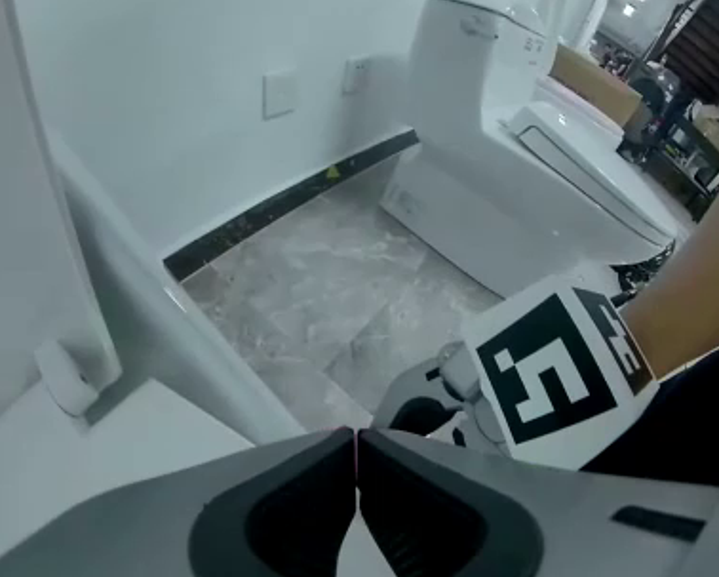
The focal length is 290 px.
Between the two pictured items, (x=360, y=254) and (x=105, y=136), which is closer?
(x=105, y=136)

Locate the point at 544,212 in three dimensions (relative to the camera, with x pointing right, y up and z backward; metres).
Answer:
(0.393, 0.161, -0.538)

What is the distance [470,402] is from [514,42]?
2.504ft

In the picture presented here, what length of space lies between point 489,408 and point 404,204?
780mm

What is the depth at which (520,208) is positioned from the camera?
58.6 cm

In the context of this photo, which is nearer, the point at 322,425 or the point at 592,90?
the point at 322,425

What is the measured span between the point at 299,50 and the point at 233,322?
60.0cm

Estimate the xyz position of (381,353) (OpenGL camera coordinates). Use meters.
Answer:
(0.050, -0.148, -0.645)

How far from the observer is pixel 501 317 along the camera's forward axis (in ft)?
0.43

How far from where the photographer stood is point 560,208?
0.51m

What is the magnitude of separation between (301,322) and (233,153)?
39.9 cm

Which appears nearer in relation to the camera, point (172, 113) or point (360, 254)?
point (172, 113)

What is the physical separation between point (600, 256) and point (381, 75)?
0.74 meters

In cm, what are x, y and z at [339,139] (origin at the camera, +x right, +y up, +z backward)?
(-5.7, 43.5, -78.3)

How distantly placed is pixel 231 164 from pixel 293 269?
0.29m

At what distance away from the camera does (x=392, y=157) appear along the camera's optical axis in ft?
3.64

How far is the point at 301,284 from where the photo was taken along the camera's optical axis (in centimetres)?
70.6

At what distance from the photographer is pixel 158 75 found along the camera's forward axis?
314mm

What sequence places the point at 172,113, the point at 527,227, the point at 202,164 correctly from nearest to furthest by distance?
the point at 172,113 < the point at 202,164 < the point at 527,227

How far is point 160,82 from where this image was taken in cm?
32.5

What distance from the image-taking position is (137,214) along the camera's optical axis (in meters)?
0.44

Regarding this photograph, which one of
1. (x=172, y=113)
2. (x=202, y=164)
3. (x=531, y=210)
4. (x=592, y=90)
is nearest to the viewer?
(x=172, y=113)

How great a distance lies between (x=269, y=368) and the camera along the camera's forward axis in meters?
0.58
